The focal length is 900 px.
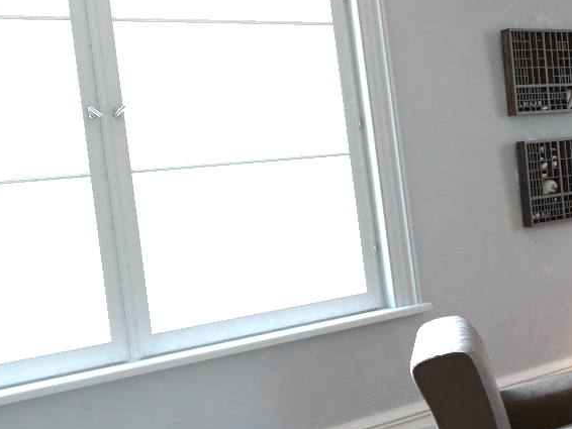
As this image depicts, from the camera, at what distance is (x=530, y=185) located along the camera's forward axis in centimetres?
420

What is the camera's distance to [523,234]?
425 centimetres

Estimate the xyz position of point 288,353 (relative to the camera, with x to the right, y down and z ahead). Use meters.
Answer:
(0.01, 0.55, 3.55)

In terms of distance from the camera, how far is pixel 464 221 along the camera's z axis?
4.07 metres

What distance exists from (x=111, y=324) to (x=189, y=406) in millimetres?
418

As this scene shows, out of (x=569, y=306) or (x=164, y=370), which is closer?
(x=164, y=370)

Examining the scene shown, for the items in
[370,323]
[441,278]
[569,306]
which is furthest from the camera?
[569,306]

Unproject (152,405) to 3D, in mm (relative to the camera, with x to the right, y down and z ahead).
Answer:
(-475, 682, 3255)

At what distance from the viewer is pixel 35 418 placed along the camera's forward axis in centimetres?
305

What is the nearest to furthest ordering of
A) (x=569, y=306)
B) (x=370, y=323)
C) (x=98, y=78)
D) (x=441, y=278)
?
1. (x=98, y=78)
2. (x=370, y=323)
3. (x=441, y=278)
4. (x=569, y=306)

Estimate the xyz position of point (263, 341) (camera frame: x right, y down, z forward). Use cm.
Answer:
(-8, 48, 342)

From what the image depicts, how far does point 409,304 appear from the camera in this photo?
3.85 m

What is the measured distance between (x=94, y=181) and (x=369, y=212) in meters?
1.20

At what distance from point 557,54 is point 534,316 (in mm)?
1305

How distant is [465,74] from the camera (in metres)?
4.13

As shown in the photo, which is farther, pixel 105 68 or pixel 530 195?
pixel 530 195

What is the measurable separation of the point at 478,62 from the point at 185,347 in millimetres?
1936

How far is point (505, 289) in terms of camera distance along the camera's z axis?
4167mm

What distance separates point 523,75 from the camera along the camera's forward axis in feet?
13.9

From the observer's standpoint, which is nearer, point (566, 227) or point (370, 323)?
point (370, 323)

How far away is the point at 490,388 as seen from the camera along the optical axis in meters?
2.48

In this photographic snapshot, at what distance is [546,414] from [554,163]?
1.65 metres

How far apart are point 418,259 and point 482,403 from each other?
1513 mm
